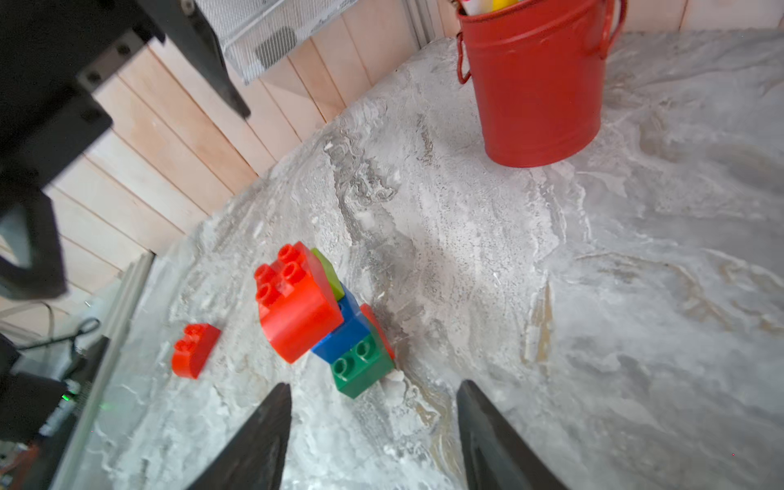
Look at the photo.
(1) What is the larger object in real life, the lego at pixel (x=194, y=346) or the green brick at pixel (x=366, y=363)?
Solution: lego
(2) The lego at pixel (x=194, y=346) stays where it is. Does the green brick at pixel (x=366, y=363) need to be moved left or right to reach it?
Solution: left
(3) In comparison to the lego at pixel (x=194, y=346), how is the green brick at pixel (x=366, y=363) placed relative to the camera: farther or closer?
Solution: closer
